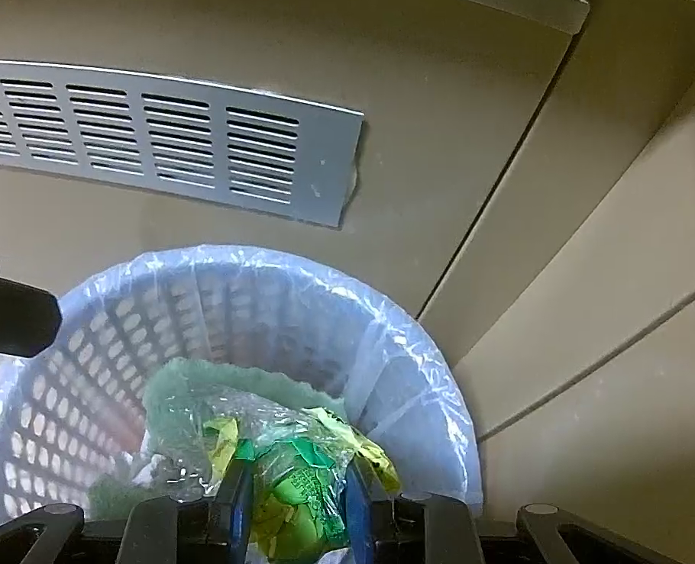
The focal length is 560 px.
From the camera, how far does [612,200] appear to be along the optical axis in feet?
0.702

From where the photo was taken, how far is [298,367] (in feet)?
1.116

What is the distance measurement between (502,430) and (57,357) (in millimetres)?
229

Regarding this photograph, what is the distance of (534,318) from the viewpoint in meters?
0.272

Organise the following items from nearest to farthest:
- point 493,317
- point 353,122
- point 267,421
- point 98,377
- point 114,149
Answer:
point 267,421
point 353,122
point 114,149
point 98,377
point 493,317

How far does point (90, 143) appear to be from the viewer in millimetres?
249

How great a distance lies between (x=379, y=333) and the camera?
0.289 meters

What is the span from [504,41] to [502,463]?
0.189 m

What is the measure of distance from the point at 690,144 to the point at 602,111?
0.116ft

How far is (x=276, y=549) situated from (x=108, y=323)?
0.194 meters

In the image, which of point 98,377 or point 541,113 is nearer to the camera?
point 541,113

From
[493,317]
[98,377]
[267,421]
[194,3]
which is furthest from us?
[493,317]

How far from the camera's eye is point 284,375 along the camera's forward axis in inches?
13.79

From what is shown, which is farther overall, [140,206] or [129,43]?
[140,206]

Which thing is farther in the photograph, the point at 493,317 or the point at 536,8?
the point at 493,317

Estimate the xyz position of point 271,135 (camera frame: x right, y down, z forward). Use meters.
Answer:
(-0.030, -0.061, 0.229)

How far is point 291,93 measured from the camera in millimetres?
207

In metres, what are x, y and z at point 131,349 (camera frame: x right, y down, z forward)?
(-0.120, 0.036, 0.302)

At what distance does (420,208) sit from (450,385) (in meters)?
0.086

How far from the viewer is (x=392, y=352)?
0.288 meters

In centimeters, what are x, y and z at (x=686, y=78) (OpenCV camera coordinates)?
(11.6, -7.0, 16.1)

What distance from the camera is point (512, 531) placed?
0.087 meters

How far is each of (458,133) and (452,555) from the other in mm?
168
